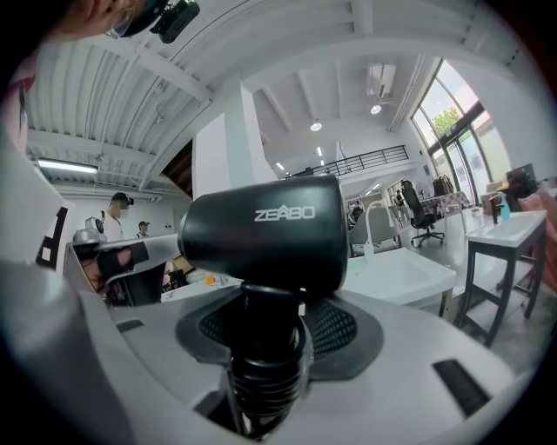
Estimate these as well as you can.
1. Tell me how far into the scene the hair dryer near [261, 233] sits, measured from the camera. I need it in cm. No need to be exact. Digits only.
8
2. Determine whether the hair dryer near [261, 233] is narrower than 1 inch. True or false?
false
